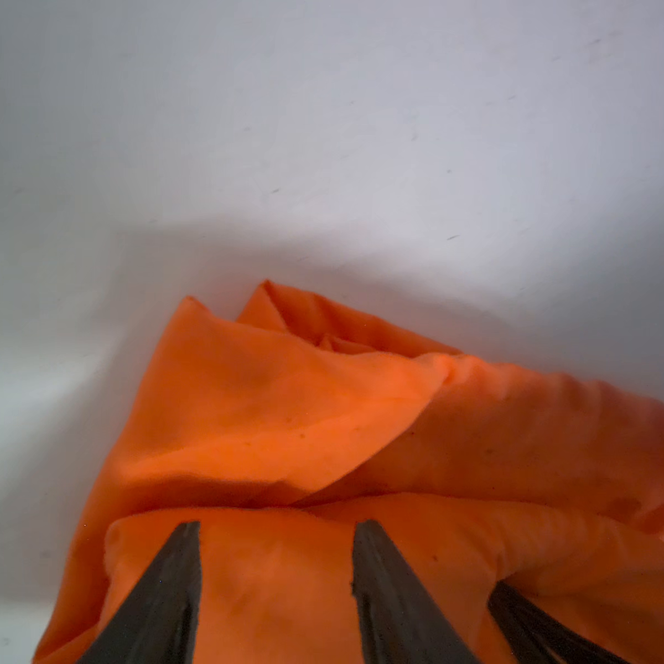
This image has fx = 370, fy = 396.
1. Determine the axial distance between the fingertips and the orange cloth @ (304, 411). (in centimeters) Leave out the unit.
2.6
